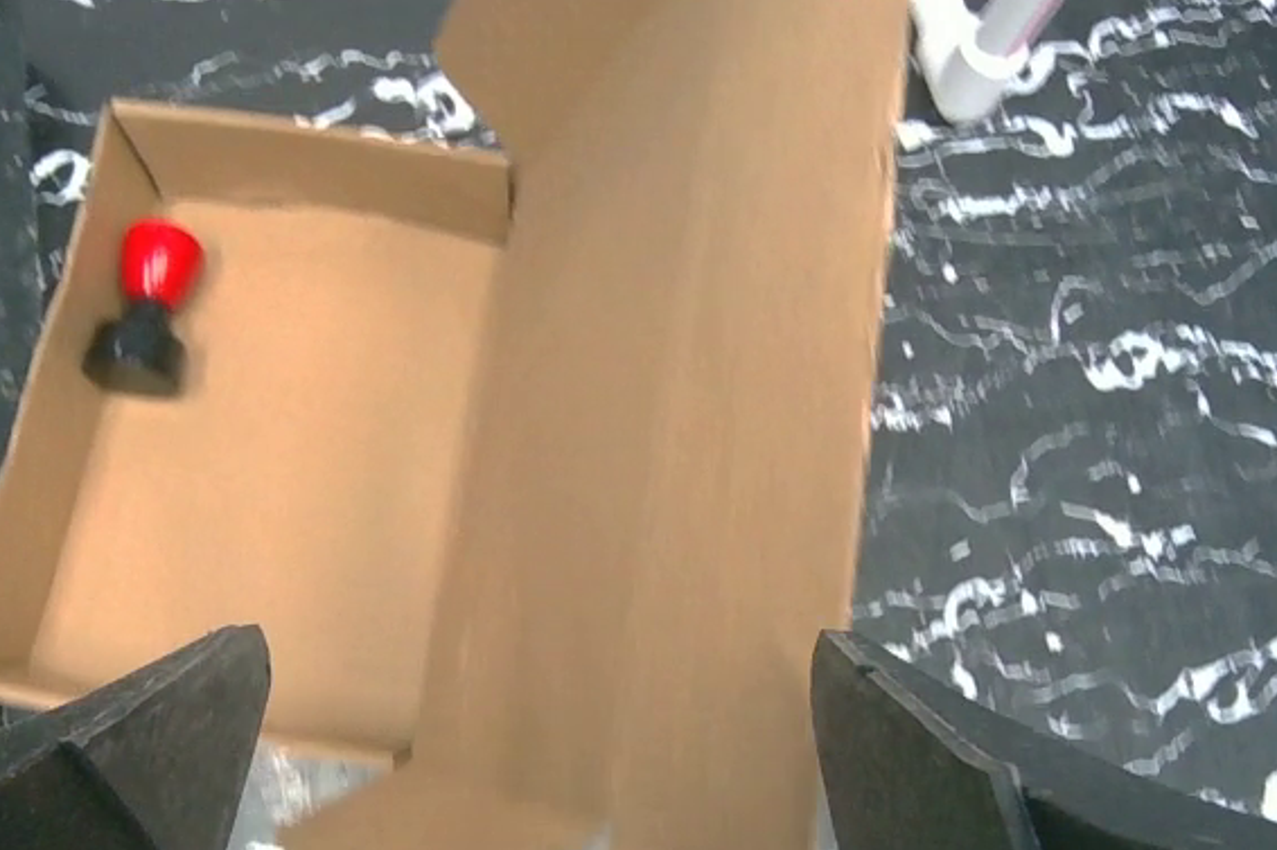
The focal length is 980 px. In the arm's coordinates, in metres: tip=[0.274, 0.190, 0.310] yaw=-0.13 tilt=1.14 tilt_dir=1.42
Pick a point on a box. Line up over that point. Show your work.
Box: pixel (373, 436)
Spot straight below the gripper: (529, 748)
Error right in the image ≈ -0.073 m
Error up in the image ≈ 0.144 m
Image right, in the arm's axes = (cos(yaw), sin(yaw)) = (cos(-0.13), sin(-0.13)) = (0.992, -0.130)
Image up, in the arm's axes = (-sin(yaw), cos(yaw)) = (0.130, 0.992)
Move = error right · image right + error up · image up = -0.073 · (0.992, -0.130) + 0.144 · (0.130, 0.992) = (-0.054, 0.152) m
Target = tip + move = (0.274, 0.190) + (-0.054, 0.152) = (0.220, 0.342) m
Distance to move = √((-0.054)² + 0.152²) = 0.161 m
Lined up before the move (within 0.02 m)? 0.161 ≥ 0.02, so no
